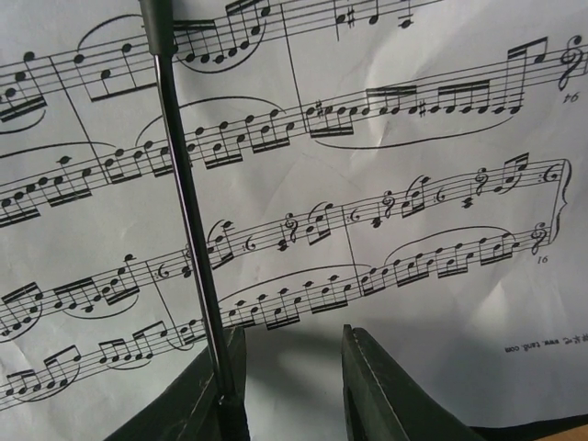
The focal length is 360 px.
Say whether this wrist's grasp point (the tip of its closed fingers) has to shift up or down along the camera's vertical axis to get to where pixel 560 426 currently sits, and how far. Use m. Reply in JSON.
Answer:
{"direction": "down", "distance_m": 0.024}

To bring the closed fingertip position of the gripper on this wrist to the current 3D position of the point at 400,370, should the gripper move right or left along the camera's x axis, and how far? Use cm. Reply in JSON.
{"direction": "right", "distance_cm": 2.0}

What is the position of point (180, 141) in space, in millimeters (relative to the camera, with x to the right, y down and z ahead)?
(-20, -14, 66)

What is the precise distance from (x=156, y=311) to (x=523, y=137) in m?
0.095

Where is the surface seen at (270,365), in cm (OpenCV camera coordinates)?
(-0.6, 3.9, 9.5)

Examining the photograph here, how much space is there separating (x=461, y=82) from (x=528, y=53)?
1.5cm

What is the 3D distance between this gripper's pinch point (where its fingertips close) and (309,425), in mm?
25

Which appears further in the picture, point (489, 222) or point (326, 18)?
point (489, 222)

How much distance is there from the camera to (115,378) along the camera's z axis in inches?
3.47

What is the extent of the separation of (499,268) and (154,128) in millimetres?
91

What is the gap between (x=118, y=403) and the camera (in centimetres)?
9.1

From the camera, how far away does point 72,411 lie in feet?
0.290

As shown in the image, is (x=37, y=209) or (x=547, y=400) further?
(x=547, y=400)

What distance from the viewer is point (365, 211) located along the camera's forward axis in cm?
8.5

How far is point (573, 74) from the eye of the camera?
3.01 inches

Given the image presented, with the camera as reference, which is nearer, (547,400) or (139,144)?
(139,144)

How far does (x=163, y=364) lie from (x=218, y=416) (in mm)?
28

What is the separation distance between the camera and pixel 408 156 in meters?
0.081

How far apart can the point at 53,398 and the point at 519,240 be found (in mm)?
122

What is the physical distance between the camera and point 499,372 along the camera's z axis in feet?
0.328

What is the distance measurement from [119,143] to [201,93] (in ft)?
0.063

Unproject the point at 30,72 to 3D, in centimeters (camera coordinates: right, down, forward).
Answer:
(-4.7, -2.6, 6.5)

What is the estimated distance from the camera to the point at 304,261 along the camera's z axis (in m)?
0.088

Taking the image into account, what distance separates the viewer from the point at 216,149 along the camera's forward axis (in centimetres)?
7.6

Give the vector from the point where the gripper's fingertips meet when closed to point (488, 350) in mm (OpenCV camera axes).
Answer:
(54, 3, 4)
